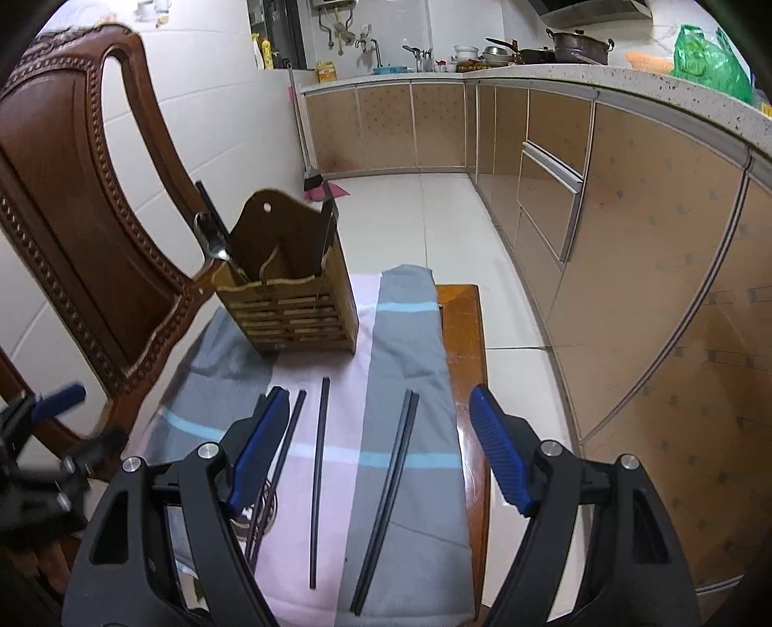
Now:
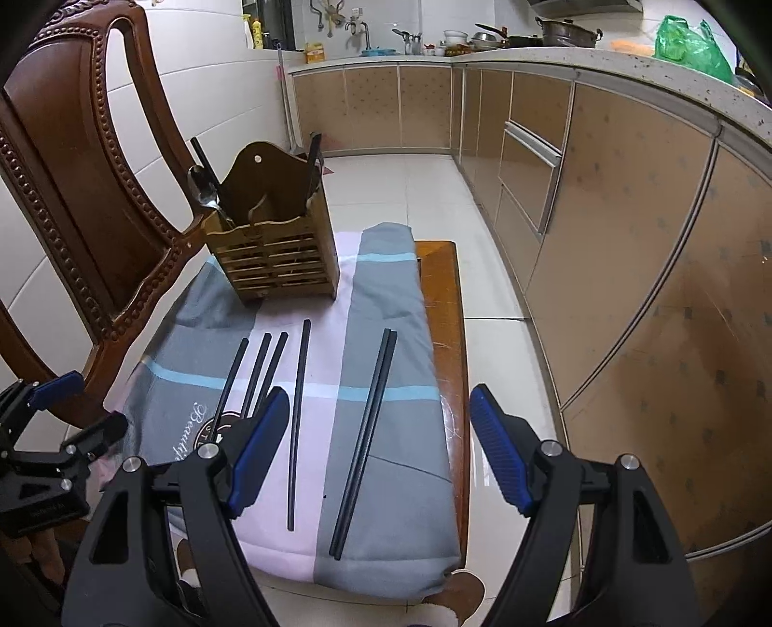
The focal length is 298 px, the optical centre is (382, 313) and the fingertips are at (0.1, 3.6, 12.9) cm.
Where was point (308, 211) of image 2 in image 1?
[323, 271]
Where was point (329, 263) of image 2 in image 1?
[348, 319]
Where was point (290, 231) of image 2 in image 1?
[305, 290]
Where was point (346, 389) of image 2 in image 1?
[367, 455]
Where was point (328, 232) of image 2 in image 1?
[346, 284]
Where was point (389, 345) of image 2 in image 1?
[410, 408]
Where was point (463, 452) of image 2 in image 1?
[483, 516]
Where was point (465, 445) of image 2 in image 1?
[485, 510]
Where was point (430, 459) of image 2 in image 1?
[449, 528]
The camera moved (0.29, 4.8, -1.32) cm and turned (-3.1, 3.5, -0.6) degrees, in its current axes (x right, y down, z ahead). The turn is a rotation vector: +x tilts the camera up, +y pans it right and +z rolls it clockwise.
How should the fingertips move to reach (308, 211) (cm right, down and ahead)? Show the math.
Same point in image 1: (323, 271)
Lens distortion: too large to triangulate
Estimated depth ≈ 28.1 cm
Right of the camera ≈ -7.4 cm
Down from the camera ≈ -10.2 cm
From the fingertips = (right, down, depth) - fingertips = (-7.4, -10.2, 28.1) - (0.1, 3.6, 12.9) = (-7.5, -13.8, 15.2) cm
Between the fingers? no
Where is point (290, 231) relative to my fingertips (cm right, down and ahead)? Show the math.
Same point in image 1: (305, 290)
Lens distortion: too large to triangulate
Estimated depth ≈ 29.8 cm
Right of the camera ≈ -9.7 cm
Down from the camera ≈ -8.7 cm
From the fingertips = (right, down, depth) - fingertips = (-9.7, -8.7, 29.8) - (0.1, 3.6, 12.9) = (-9.8, -12.3, 16.9) cm
Between the fingers? no
